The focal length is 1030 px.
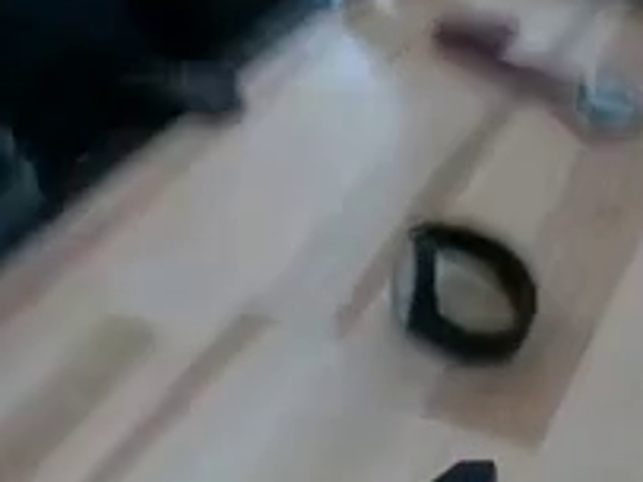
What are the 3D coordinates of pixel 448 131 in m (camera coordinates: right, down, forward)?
(0.066, -0.056, 0.534)

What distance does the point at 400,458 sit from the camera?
36.4cm

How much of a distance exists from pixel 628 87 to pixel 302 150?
0.613ft

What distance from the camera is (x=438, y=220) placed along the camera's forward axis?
47.5 cm

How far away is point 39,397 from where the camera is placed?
1.316ft

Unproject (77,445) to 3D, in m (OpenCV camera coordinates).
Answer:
(-0.080, 0.071, 0.381)

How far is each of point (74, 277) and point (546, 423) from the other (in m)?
0.20

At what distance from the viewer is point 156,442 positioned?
0.38 meters

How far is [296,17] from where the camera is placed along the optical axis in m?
0.64

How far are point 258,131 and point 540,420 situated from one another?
23.0cm

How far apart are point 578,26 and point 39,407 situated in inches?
15.41

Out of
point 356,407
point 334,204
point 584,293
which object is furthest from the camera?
point 334,204

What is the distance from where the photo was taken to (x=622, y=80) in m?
0.57

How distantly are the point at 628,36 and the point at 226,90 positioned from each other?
0.24 m

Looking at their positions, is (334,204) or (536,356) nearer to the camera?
(536,356)

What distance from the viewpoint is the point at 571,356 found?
39.9 centimetres

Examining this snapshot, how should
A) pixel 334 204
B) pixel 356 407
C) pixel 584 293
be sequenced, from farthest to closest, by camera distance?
pixel 334 204, pixel 584 293, pixel 356 407

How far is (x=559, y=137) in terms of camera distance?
0.53 metres

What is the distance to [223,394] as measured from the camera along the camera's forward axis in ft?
1.29

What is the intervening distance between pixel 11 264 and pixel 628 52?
1.160 ft

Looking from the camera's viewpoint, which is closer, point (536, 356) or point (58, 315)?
point (536, 356)

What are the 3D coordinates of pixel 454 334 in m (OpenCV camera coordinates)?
(0.050, 0.035, 0.388)
